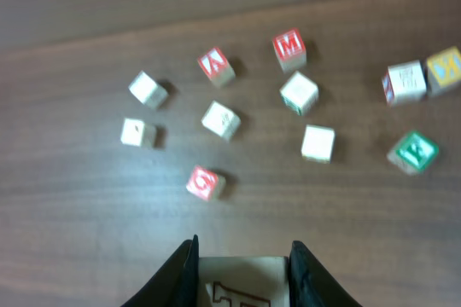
> A robot computes the horizontal offset from the red-faced cube at column 290, row 49 to the bee-marked cube at column 413, row 153 in image pixels, with x increasing rightward. Is that offset negative or positive?
Positive
> Reading this photo left to right like a line of text, which comes first, the red-faced cube at column 290, row 49 or the bee-marked cube at column 413, row 153?
The red-faced cube
